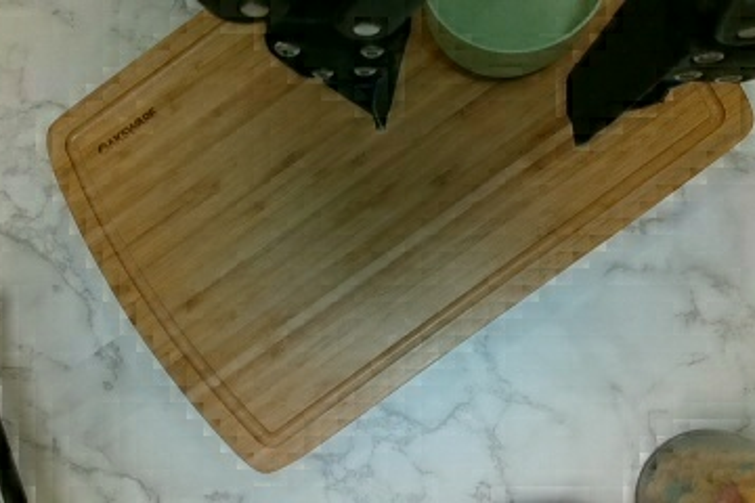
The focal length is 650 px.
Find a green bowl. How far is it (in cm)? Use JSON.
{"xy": [510, 30], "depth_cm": 42.4}
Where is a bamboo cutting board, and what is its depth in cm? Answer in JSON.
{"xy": [363, 242], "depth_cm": 42.7}
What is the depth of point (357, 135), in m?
0.435
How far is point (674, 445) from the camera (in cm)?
40.2
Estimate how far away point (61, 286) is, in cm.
45.9
